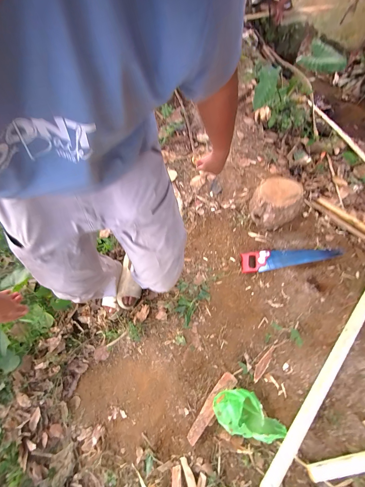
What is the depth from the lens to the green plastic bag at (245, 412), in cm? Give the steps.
Edge pixels: (221, 391), (270, 443)
Physical span across the view ≈ 26.7 cm
Span in pixels = √((270 - 221)² + (443 - 391)²) = 71 px
Focal length ≈ 220 px
Depth = focal length × physical span / span in pixels = 220 × 26.7 / 71 = 82.7 cm
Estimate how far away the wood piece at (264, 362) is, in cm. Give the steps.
Edge pixels: (274, 345), (253, 380)
Physical span across the view ≈ 16.1 cm
Span in pixels = √((274 - 253)² + (380 - 345)²) = 41 px
Depth = focal length × physical span / span in pixels = 220 × 16.1 / 41 = 86.4 cm
